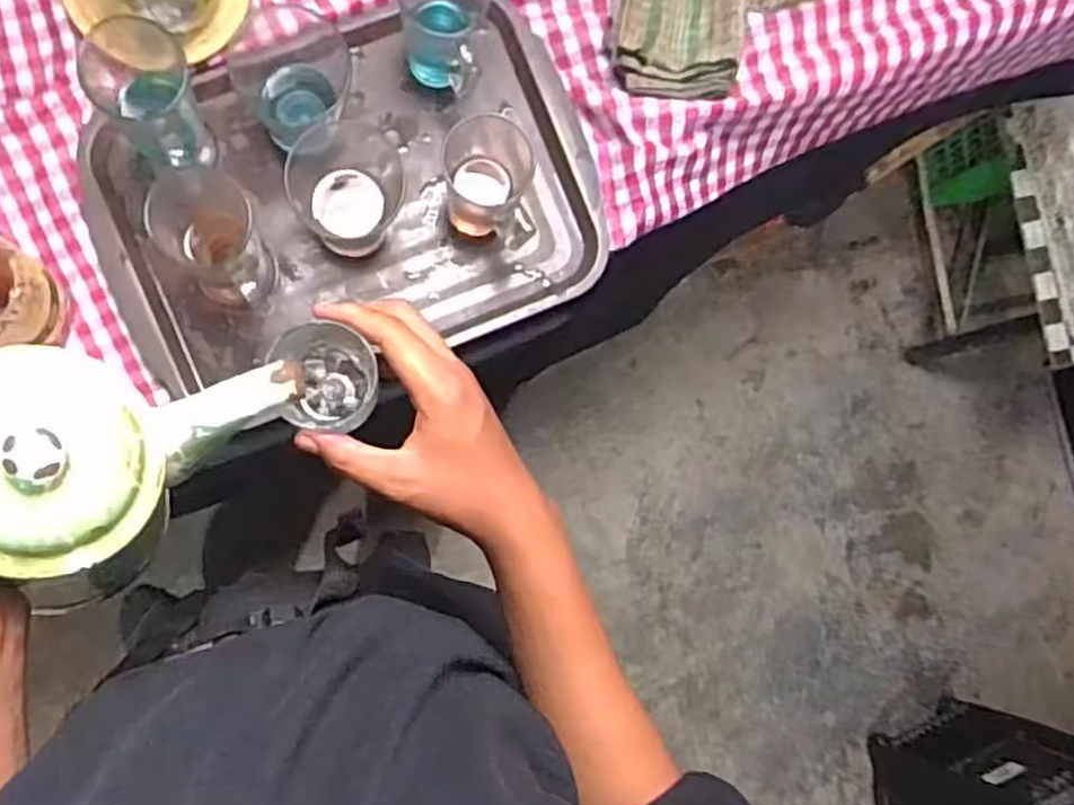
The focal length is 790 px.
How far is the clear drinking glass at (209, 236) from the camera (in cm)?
66.1
